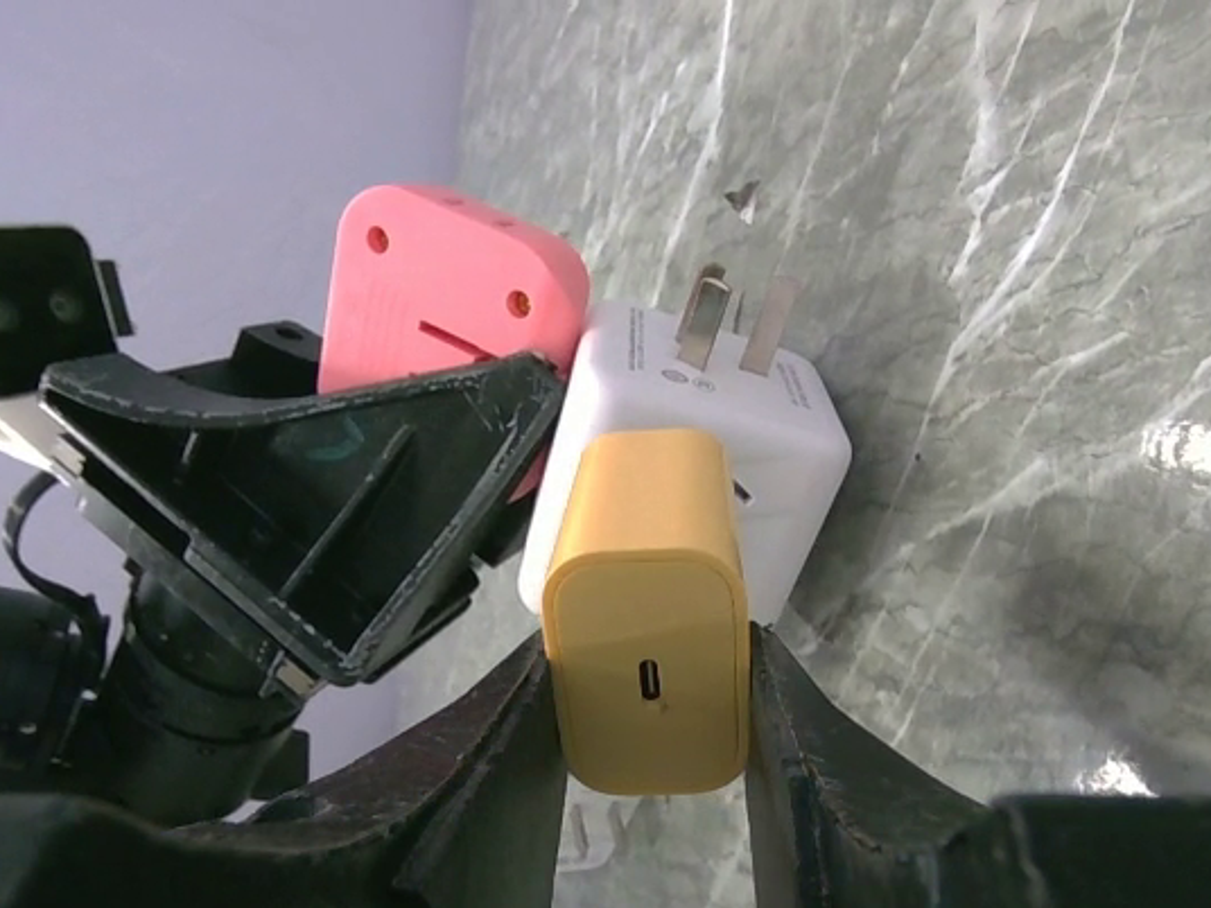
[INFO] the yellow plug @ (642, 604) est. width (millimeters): 27
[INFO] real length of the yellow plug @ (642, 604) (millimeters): 58
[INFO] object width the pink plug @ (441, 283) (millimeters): 37
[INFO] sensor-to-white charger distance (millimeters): 173
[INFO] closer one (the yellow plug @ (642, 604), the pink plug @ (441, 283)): yellow plug
